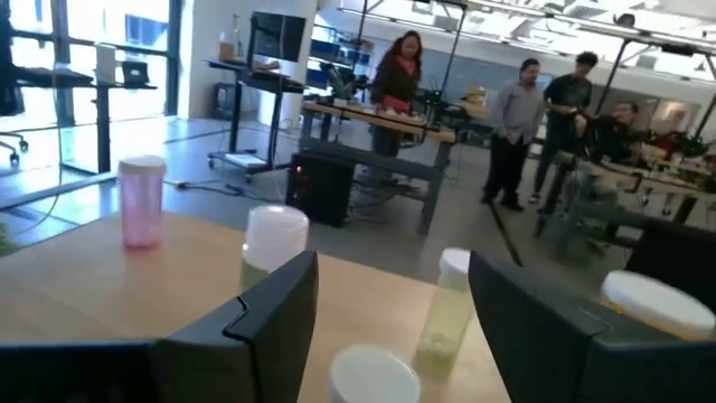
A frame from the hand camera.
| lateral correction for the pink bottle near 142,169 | left |
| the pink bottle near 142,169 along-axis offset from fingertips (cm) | 12.6 |
